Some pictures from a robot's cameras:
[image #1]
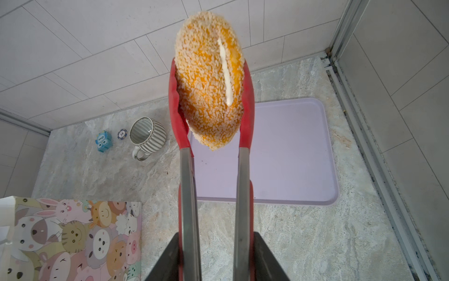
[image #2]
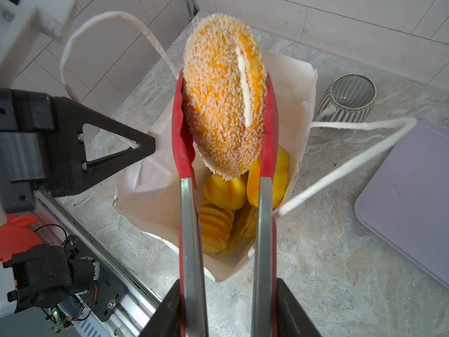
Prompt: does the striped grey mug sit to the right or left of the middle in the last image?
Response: right

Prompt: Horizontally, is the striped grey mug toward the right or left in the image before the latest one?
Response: left

